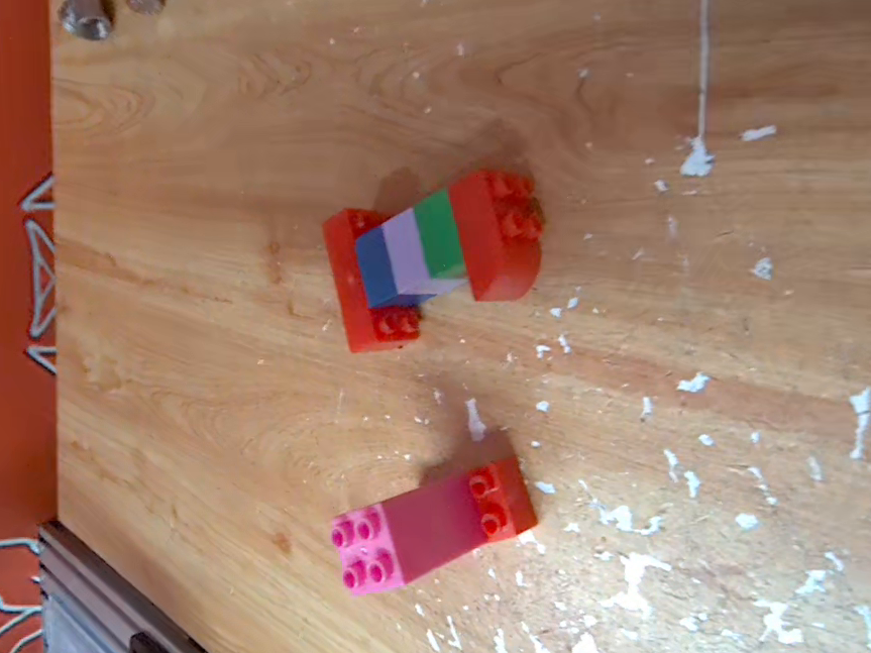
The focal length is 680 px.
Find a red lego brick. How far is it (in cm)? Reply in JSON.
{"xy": [496, 212], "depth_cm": 27.5}
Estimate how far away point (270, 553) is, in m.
0.453
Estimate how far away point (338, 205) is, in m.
0.377
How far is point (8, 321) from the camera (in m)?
0.663
